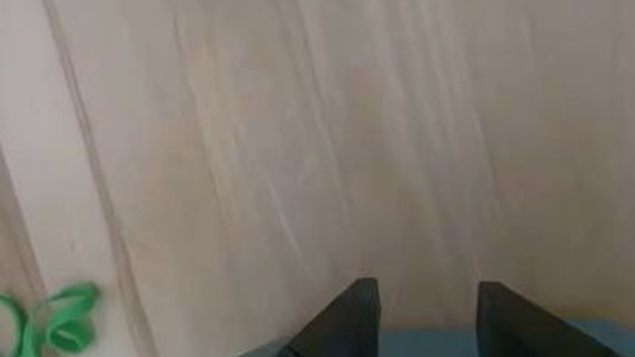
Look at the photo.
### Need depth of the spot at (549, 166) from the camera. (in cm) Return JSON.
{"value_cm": 14.5}

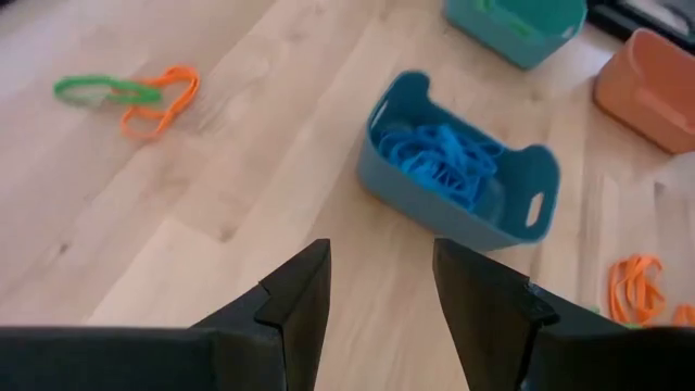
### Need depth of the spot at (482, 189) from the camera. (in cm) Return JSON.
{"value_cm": 31.4}

